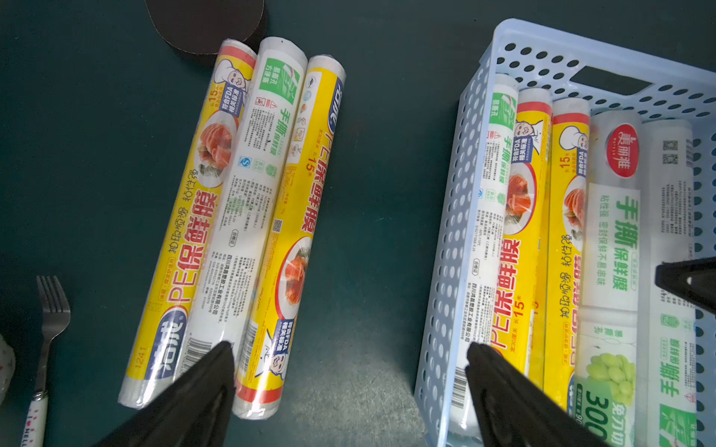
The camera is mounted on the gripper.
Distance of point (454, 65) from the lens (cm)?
28.9 cm

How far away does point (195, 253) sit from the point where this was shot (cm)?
21.2 cm

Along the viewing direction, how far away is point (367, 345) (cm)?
24.3 cm

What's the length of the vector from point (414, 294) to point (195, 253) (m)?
0.203 m

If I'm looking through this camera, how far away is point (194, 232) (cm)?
21.2 cm

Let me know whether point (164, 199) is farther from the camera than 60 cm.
no

